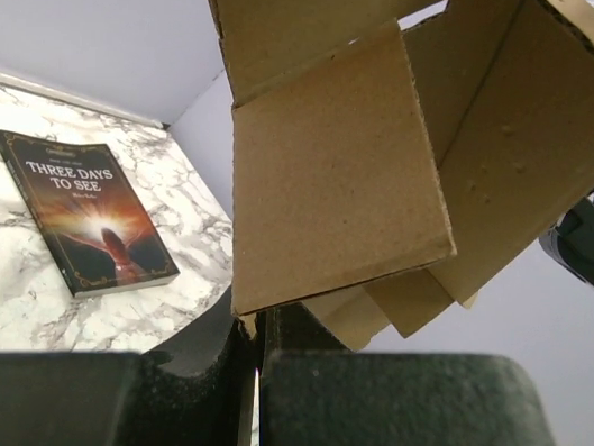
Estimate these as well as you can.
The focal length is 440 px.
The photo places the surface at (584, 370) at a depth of 672 millimeters.
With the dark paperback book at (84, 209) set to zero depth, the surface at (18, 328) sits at -142 millimeters.
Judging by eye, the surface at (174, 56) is 742 millimeters from the camera.
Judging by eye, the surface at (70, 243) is 433 millimeters from the camera.
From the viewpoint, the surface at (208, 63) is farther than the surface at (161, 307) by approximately 322 millimeters.
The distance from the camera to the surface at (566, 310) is 679 millimeters.
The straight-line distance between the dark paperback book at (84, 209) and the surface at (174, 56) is 375 millimeters.
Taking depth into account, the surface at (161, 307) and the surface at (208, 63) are 510 millimeters apart.
